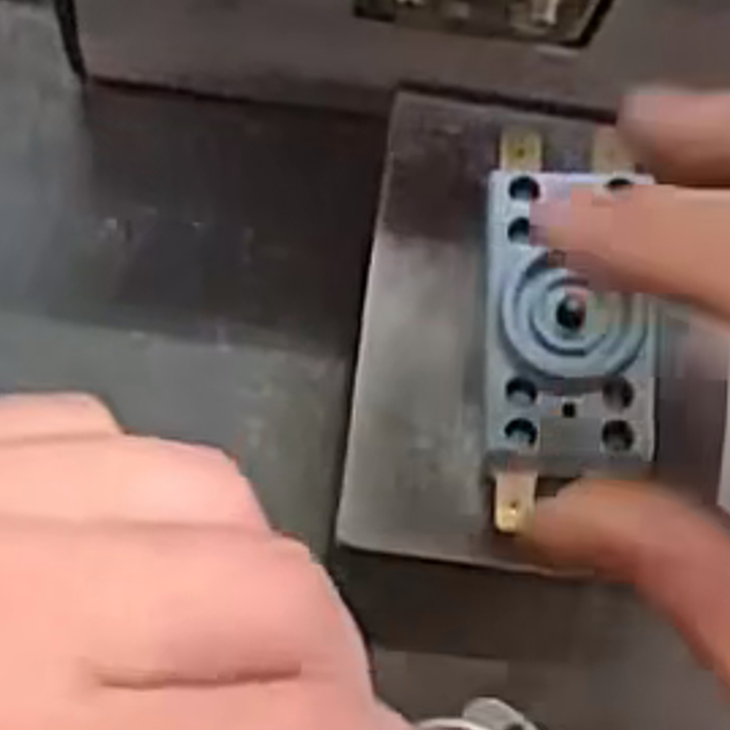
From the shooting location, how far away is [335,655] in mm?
199

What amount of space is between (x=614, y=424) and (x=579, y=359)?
0.012 m

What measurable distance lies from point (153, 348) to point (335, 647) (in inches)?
4.16

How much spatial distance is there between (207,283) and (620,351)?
0.085 meters

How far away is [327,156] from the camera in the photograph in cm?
29.7

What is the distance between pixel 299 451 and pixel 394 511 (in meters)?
0.030

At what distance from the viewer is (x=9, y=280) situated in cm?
29.4

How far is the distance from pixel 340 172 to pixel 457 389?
2.00 inches

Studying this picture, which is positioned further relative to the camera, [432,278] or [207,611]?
[432,278]

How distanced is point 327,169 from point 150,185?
0.108 feet

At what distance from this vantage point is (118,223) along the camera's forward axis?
0.299m

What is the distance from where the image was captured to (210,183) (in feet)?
0.984

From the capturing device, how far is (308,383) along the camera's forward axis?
0.965 ft

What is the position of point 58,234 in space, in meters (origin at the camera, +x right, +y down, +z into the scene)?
(-0.057, -0.024, 0.299)

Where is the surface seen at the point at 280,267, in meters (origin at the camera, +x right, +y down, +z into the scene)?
(-0.016, -0.018, 0.298)

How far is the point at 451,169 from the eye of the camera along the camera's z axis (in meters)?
0.279

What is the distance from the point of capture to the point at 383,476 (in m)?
0.269

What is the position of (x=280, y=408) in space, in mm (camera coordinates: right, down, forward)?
(-16, 8, 292)

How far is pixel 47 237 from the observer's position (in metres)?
0.299
